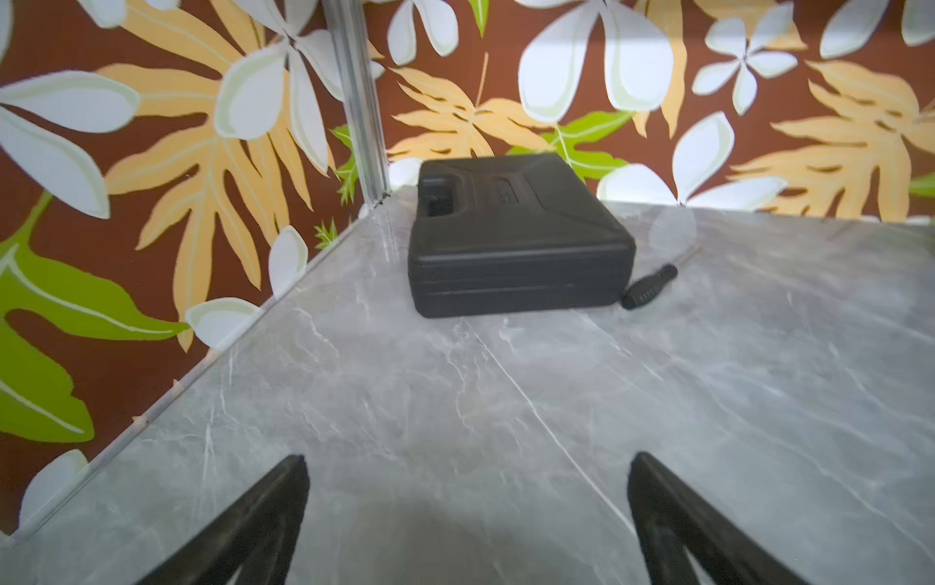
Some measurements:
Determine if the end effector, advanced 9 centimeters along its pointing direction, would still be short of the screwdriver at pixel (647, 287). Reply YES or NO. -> YES
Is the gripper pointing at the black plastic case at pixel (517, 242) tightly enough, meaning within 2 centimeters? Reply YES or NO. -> NO
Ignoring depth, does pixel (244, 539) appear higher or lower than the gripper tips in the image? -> Lower
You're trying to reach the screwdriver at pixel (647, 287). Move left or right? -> Right
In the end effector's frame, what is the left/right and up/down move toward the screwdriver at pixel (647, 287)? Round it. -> 16 centimeters right, then 4 centimeters down
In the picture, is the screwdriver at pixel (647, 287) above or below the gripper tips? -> Above
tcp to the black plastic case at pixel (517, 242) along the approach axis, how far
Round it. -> 18 centimeters
